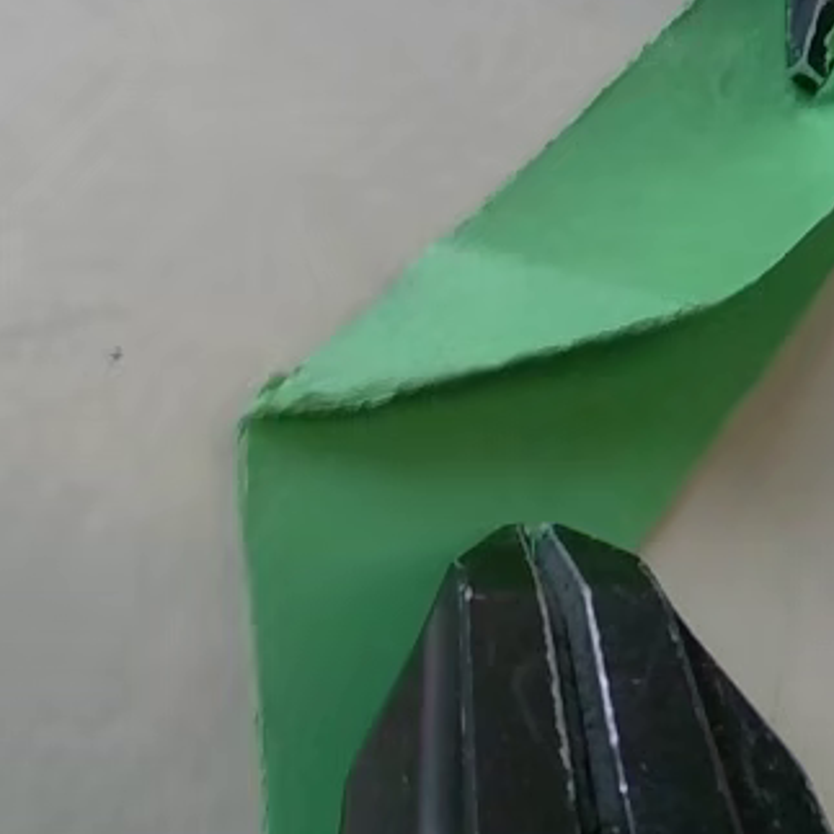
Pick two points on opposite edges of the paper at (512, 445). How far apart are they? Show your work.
Real size ≈ 3.6 cm
Endpoints: (348, 326), (641, 538)
Apparent size = √((641 − 348)² + (538 − 326)²) = 362 px
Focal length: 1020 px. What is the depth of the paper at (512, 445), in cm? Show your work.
Distance from the camera = focal length × real size ÷ apparent size = 1020 × 3.6 ÷ 362 = 10.1 cm
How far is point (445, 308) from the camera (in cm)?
10.5
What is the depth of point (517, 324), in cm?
10.5
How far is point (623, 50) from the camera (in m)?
0.127
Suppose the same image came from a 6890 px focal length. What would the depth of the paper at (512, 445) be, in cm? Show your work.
Distance from the camera = focal length × real size ÷ apparent size = 6890 × 3.6 ÷ 362 = 68.5 cm
